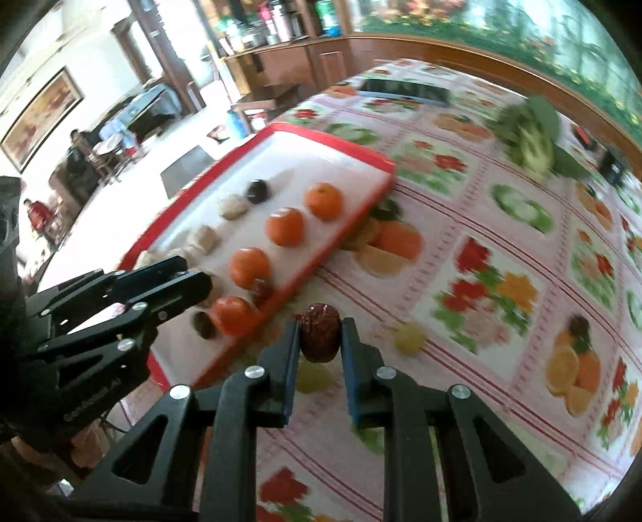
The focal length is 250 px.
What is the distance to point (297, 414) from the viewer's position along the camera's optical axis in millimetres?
154

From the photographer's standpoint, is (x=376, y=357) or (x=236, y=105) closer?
(x=376, y=357)

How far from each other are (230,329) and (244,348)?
0.023m

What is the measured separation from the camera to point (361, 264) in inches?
8.02

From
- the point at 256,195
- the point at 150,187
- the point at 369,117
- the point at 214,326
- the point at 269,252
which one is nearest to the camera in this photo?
the point at 214,326

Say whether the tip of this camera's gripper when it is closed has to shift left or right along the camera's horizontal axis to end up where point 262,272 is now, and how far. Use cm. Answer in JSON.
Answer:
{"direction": "left", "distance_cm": 4.5}

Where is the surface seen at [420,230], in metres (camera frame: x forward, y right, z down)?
(0.208, 0.091, -0.031)

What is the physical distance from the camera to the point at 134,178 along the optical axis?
85.10 inches

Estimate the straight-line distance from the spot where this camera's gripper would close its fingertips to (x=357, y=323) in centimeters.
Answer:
5.9

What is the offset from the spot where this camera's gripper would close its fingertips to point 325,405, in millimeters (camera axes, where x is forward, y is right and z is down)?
(25, 4, 63)

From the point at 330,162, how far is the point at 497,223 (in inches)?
7.66

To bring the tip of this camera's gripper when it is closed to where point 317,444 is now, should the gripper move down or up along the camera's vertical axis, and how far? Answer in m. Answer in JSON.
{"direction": "down", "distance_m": 0.089}

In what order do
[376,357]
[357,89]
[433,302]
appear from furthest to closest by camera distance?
[357,89] → [433,302] → [376,357]

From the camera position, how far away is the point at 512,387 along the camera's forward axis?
124mm

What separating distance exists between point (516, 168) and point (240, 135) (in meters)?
1.737

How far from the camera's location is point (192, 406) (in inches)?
2.31

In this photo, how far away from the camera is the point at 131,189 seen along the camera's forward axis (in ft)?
6.654

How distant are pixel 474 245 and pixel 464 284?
0.134ft

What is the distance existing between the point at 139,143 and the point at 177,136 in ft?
3.138

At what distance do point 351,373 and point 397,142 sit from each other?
28.9 cm

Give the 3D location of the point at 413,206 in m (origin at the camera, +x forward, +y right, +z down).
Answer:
(0.221, 0.091, -0.055)

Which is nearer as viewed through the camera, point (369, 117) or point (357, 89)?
point (369, 117)

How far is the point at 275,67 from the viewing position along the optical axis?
3.805ft

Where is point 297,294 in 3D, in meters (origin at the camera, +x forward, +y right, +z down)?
(0.202, -0.017, 0.024)

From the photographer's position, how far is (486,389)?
131 mm

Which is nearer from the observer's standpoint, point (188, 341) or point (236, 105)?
point (188, 341)

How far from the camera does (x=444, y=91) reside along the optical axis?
0.316m
